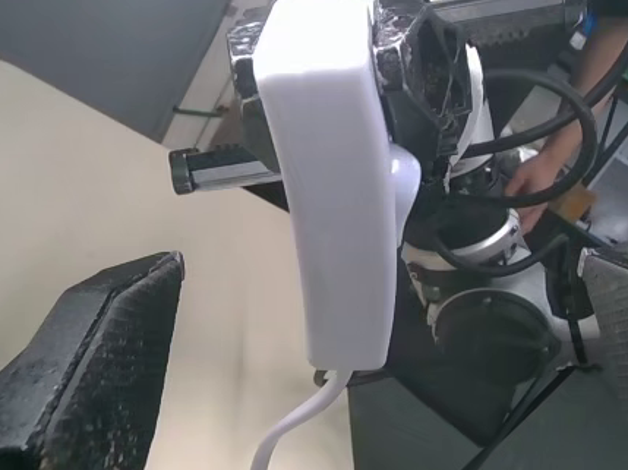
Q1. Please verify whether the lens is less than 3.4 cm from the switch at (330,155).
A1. no

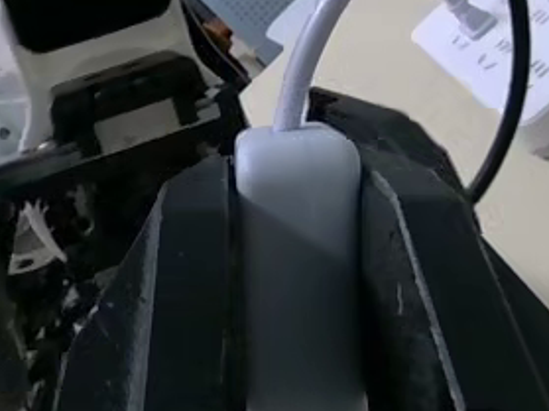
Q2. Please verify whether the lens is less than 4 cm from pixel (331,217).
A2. no

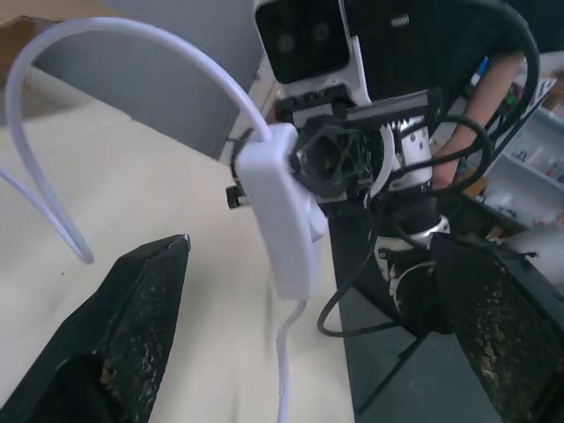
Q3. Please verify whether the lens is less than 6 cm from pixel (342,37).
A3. no

